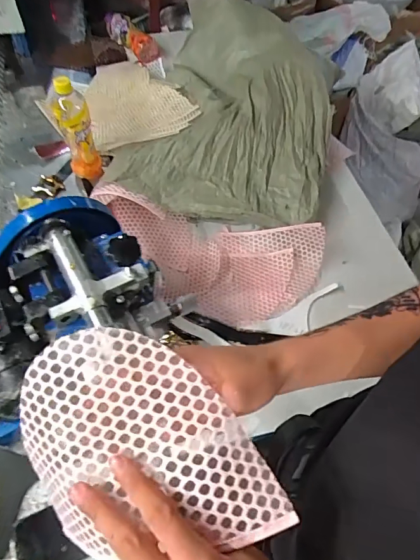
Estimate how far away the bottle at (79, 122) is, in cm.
84.0
